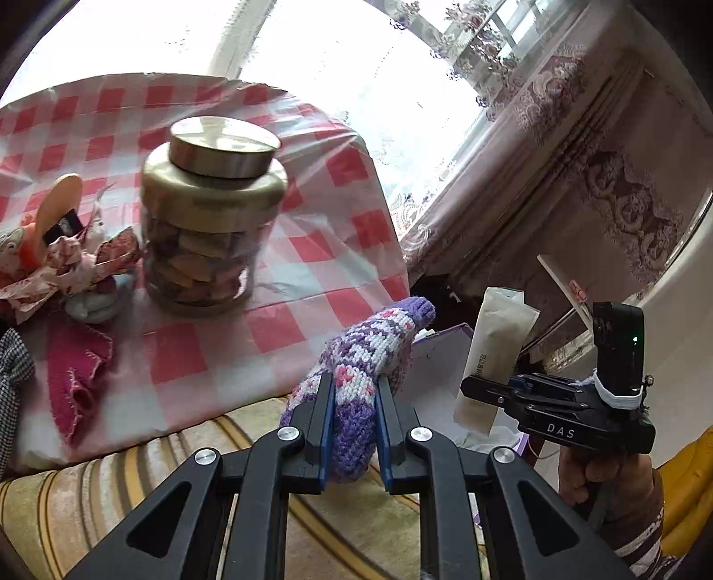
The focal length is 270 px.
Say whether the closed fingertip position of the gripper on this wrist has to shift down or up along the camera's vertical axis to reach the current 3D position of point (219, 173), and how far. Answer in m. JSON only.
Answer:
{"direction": "up", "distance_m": 0.130}

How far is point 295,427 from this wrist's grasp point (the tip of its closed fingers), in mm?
54

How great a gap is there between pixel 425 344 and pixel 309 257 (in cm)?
22.1

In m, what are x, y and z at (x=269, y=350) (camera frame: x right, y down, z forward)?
(-0.083, 0.043, 0.269)

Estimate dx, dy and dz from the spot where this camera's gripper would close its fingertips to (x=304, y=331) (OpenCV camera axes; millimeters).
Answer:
(-52, -9, 175)

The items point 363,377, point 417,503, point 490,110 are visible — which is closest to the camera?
point 363,377

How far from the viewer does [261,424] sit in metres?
0.188

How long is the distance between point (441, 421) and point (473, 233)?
4.199 ft

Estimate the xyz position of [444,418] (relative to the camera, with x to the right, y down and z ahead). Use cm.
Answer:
(17.2, 20.2, 45.9)

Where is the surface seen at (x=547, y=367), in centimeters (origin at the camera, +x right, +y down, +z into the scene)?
(143.6, 43.5, 161.1)

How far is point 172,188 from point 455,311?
6.005 feet

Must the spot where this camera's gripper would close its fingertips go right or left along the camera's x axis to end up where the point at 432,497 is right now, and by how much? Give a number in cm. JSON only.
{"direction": "right", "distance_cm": 2.0}

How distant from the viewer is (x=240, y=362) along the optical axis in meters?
0.246

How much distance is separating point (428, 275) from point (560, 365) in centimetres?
119.2

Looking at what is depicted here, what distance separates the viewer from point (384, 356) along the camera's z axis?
0.122m

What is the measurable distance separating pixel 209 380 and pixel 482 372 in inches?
9.34

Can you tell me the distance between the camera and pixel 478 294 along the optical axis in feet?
5.775

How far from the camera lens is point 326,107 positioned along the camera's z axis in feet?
2.180

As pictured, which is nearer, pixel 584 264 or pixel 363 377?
pixel 363 377

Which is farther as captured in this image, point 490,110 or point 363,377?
point 490,110

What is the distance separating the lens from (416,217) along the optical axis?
1224 millimetres

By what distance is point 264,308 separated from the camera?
0.973ft

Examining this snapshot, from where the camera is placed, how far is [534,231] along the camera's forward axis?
1370 millimetres

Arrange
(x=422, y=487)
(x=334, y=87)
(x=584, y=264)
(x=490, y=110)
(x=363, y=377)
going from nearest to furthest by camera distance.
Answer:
(x=422, y=487)
(x=363, y=377)
(x=334, y=87)
(x=490, y=110)
(x=584, y=264)

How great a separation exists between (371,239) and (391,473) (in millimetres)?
386

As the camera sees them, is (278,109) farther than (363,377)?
Yes

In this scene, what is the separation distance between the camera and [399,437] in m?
0.077
